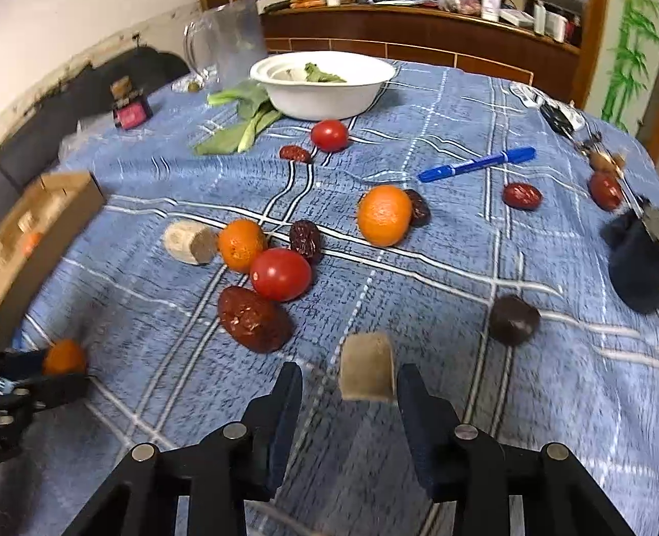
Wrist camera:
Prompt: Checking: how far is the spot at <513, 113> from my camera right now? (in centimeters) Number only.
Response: 29.9

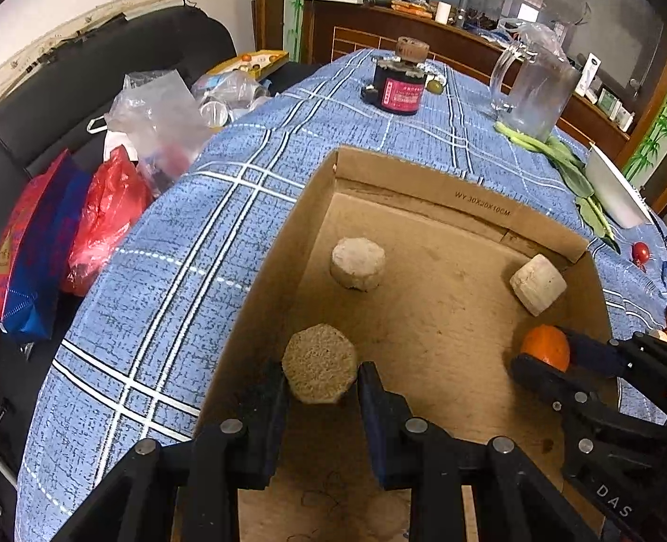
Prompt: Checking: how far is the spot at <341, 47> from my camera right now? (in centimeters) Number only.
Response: 84.2

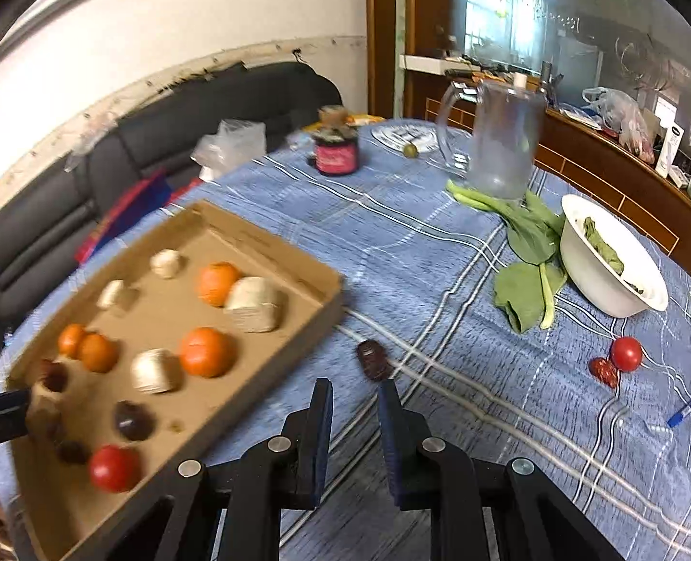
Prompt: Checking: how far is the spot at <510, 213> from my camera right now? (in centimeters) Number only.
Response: 27.5

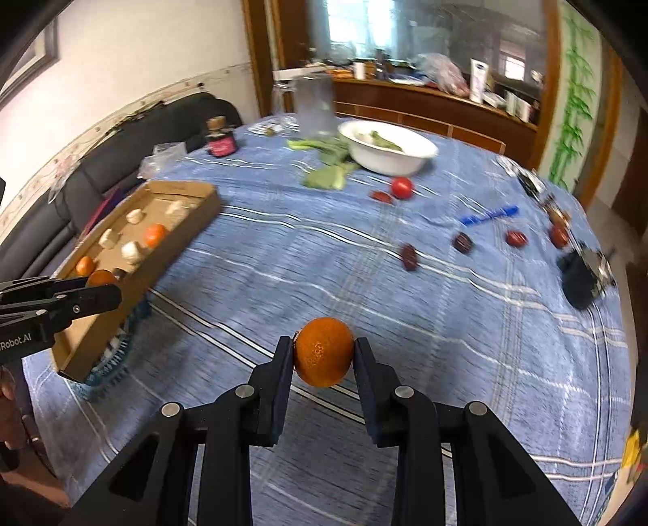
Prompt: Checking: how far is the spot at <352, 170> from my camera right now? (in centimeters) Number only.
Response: 35.5

